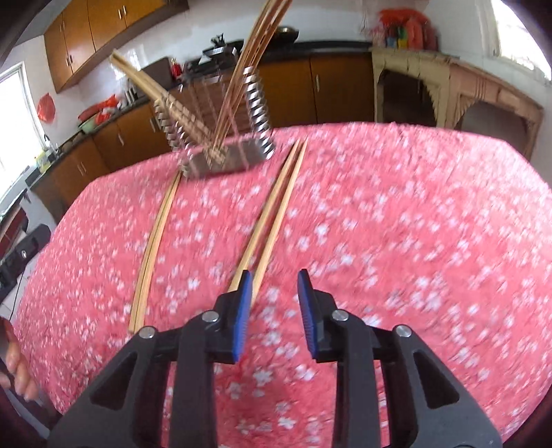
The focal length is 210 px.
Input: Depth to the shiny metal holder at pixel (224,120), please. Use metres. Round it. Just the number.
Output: 0.24
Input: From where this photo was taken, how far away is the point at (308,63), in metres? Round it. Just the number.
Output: 0.97
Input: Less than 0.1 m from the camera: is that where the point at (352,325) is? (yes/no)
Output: Yes
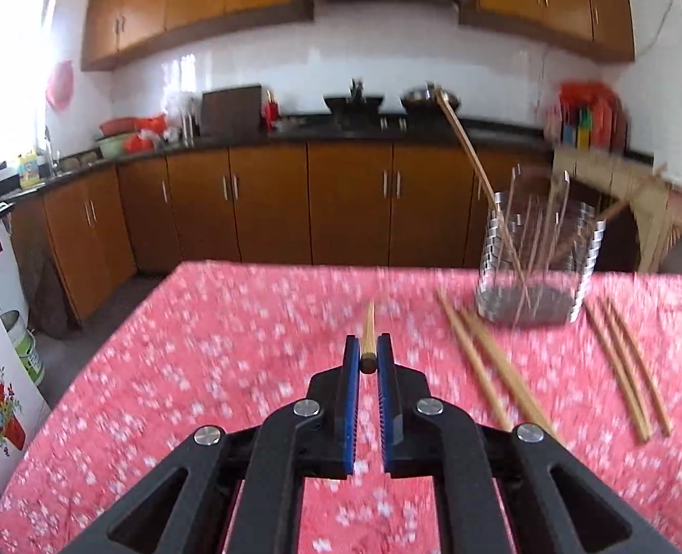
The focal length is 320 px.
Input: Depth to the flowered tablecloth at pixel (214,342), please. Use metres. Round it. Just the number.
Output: 0.31
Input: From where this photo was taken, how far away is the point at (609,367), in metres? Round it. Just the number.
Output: 0.24
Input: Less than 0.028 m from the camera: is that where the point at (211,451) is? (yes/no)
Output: No
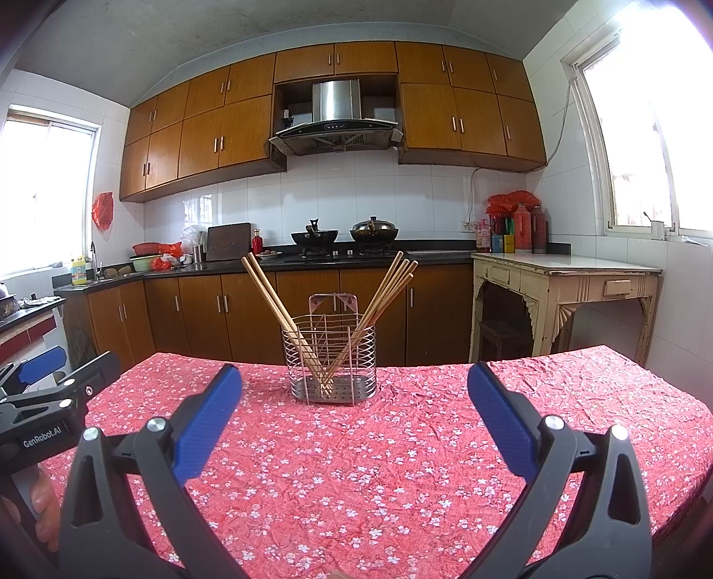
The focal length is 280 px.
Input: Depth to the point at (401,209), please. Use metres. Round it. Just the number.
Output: 1.95
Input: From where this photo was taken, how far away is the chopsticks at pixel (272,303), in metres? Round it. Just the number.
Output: 0.41
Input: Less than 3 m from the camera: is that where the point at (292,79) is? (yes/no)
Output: Yes
